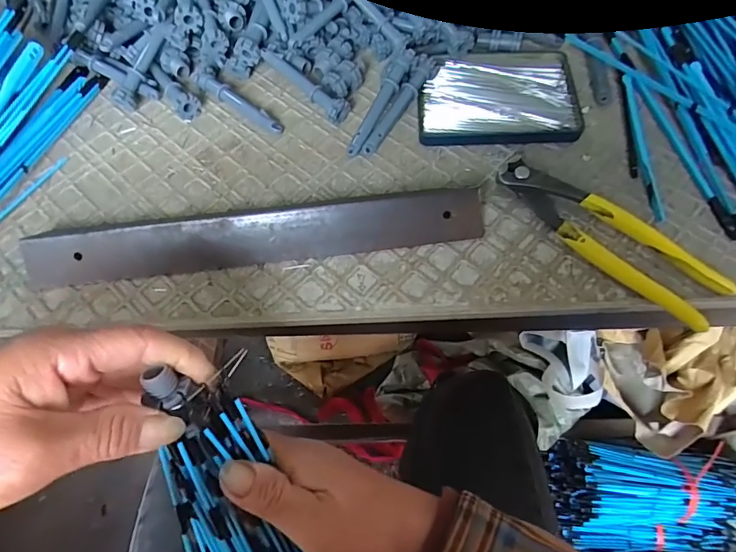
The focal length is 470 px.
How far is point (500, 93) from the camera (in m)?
0.39
